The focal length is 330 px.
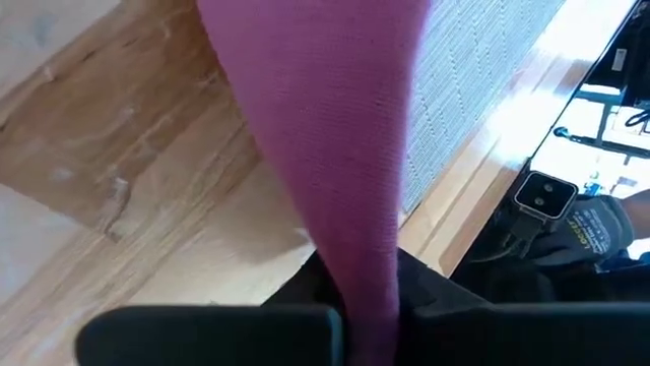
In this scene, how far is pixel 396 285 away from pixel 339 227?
0.018 m

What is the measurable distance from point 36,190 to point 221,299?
7.8 cm

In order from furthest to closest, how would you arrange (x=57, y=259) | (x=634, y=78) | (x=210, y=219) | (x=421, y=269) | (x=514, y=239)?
1. (x=634, y=78)
2. (x=514, y=239)
3. (x=210, y=219)
4. (x=57, y=259)
5. (x=421, y=269)

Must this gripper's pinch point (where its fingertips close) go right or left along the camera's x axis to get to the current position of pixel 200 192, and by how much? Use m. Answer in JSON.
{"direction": "left", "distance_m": 0.055}

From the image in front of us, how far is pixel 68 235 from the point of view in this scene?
0.303ft

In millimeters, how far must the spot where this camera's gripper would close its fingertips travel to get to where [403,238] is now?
128

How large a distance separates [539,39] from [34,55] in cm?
31.7

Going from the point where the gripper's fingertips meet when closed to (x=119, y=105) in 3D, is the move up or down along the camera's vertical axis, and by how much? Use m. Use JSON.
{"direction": "up", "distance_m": 0.041}

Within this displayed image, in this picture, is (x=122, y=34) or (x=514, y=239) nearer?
(x=122, y=34)

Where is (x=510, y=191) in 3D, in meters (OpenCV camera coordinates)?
(0.191, 0.006, 0.342)

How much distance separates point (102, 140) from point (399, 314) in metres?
0.089

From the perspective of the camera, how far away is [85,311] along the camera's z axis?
10.3cm

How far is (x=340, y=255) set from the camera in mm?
79

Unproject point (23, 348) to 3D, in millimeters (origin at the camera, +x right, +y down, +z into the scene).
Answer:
(-89, 47, 95)

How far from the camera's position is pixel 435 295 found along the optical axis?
0.203 feet

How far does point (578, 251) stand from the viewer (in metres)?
0.344

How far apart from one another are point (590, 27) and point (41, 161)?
0.460 meters

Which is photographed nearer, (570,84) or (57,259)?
(57,259)

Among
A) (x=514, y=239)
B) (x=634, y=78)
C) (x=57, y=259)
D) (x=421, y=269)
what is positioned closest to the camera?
(x=421, y=269)

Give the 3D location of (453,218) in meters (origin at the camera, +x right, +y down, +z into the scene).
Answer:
(0.105, 0.027, 0.275)

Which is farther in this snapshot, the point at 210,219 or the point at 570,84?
the point at 570,84

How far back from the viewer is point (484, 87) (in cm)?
23.0

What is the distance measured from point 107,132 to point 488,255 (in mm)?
346

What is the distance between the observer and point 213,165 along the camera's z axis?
4.52 inches

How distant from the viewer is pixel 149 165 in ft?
0.330

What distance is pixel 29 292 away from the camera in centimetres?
9.1

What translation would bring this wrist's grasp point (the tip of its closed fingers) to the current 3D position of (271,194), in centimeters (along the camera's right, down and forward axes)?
(-3.3, -1.6, 2.7)
